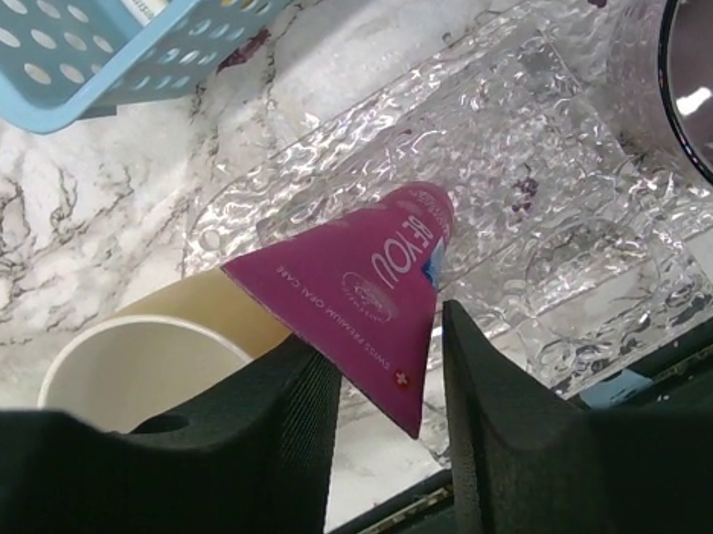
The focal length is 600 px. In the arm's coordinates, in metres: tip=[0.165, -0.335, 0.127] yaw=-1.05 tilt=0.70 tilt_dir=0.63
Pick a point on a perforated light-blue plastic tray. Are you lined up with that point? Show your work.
Perforated light-blue plastic tray: pixel (37, 32)
Going straight down, the gripper lands at: (392, 314)
Gap right in the image ≈ -0.130 m
Gap up in the image ≈ 0.078 m
Image right, in the arm's axes = (cos(yaw), sin(yaw)) = (cos(-1.05), sin(-1.05)) = (0.498, -0.867)
Image up, in the arm's axes = (-sin(yaw), cos(yaw)) = (0.867, 0.498)
Move = gap right · image right + gap up · image up = -0.130 · (0.498, -0.867) + 0.078 · (0.867, 0.498) = (0.003, 0.152) m
Target = tip + move = (0.165, -0.335) + (0.003, 0.152) = (0.168, -0.183) m
Distance to move = √(0.003² + 0.152²) = 0.152 m
Lined up (within 0.02 m)? 0.152 ≥ 0.02, so no
